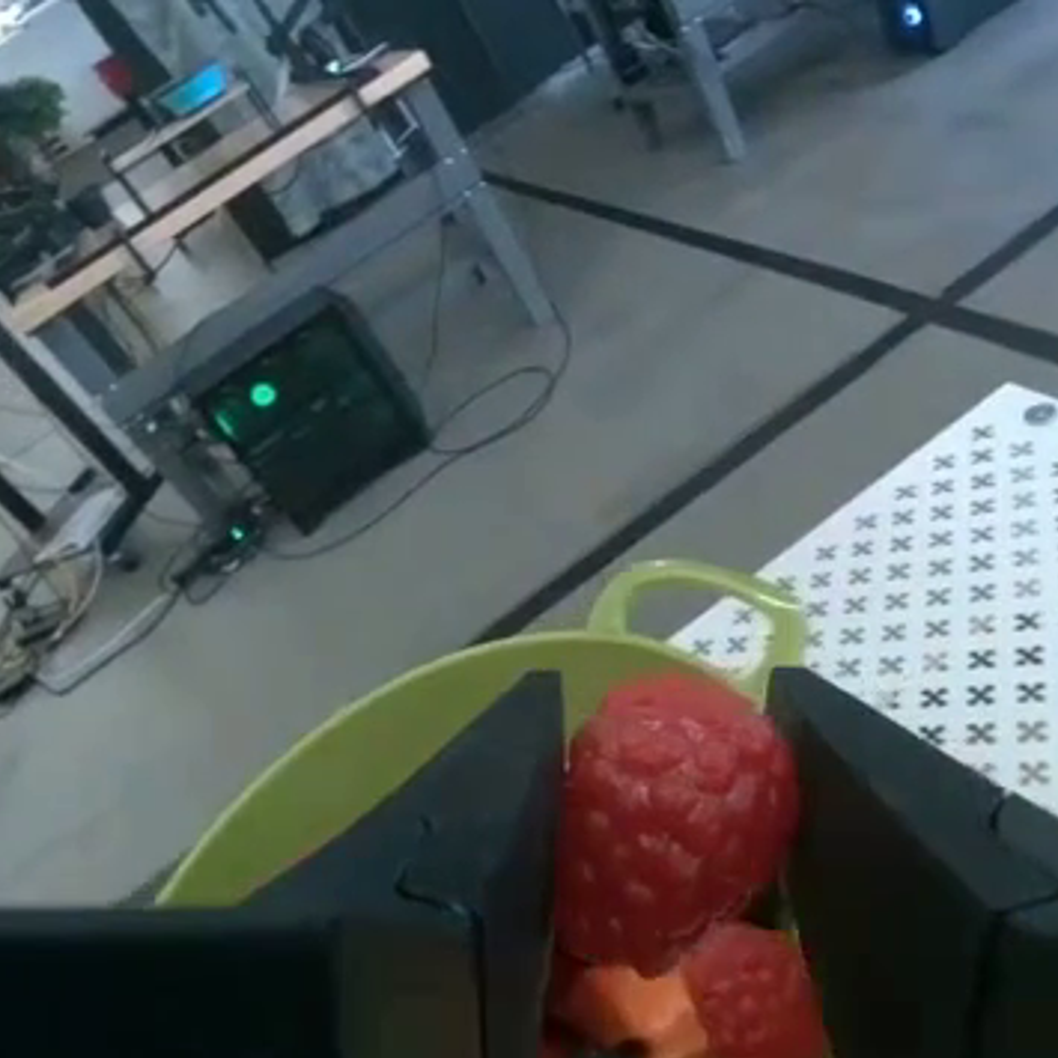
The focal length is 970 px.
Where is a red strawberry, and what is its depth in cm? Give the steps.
Pixel: (680, 776)
Endpoints: (651, 976), (700, 679)
Size in the image = √((700 - 651)² + (976 - 679)²) = 301 px
Real size ≈ 2.7 cm
Depth = focal length · real size / size in the image = 970 · 2.7 / 301 = 8.7 cm
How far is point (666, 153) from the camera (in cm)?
393.9
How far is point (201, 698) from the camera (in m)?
2.516
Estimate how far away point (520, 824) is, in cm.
7.0
